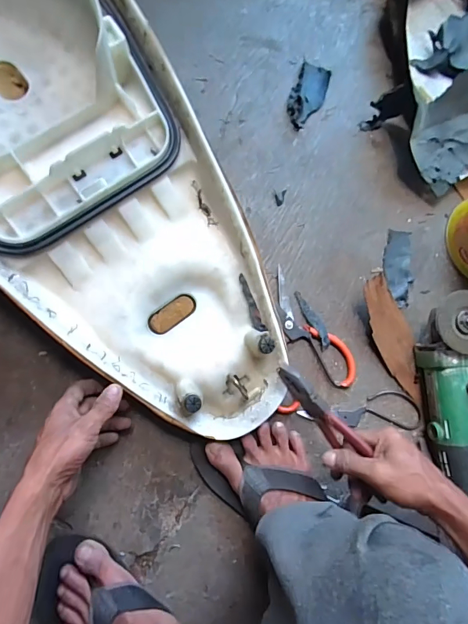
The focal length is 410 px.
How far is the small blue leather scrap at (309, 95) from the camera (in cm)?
63.4
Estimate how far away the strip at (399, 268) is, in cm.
62.5
